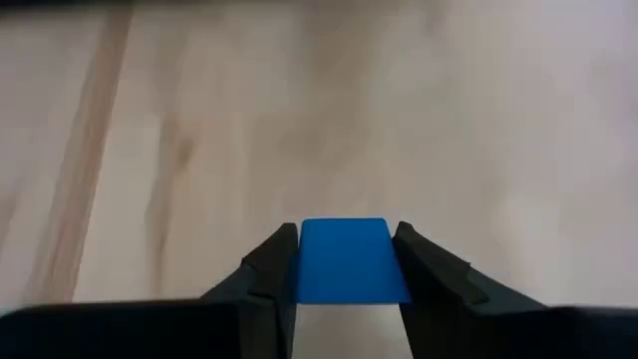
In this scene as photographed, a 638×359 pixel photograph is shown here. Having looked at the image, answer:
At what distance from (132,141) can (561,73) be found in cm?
28.9

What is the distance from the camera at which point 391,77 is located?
220 millimetres

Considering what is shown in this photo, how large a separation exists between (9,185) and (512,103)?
1.049 feet

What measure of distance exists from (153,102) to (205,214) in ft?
0.315

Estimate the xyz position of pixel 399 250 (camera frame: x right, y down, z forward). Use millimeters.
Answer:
(22, 20, 91)

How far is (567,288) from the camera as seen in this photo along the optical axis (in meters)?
0.157

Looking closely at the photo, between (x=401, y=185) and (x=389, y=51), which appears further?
(x=389, y=51)

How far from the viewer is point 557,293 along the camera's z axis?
0.156 m

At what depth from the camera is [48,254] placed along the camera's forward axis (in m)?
0.176

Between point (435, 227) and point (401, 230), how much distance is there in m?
0.084

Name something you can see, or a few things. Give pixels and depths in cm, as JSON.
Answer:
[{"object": "blue block", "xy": [345, 261], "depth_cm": 8.7}]

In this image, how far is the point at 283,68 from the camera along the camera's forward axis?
0.228 m

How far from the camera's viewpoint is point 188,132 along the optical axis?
0.208 meters

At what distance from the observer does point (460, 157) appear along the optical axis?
0.191m

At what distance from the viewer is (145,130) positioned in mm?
210

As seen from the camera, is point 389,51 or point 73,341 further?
point 389,51

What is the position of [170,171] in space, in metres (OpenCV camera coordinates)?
(-0.091, -0.006, 0.196)
